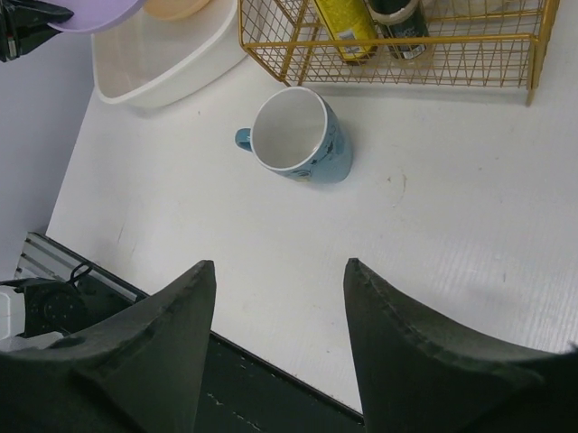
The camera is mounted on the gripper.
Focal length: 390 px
[request] In the photo, does the mug located at column 297, row 140 appear to the left of the hand?
1: Yes
2: No
[reply] 2
[request] How far is the dark spice bottle located at column 393, row 20 from my fingertips?
1: 0.444m
2: 0.260m
[reply] 2
[request] Approach-axis distance from fingertips to the mug located at column 297, row 140, please.
1: 0.650m
2: 0.413m
3: 0.262m
4: 0.166m
[reply] 3
